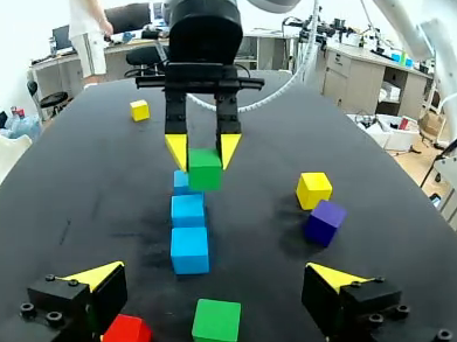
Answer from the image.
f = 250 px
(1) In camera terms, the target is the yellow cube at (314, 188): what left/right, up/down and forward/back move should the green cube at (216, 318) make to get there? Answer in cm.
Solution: right: 10.8 cm, up: 8.4 cm, forward: 10.4 cm
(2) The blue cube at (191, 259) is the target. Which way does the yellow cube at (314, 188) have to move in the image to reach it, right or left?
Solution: left
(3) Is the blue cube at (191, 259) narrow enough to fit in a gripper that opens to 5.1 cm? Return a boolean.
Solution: true
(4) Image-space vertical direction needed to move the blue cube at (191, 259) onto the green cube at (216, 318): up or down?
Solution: down
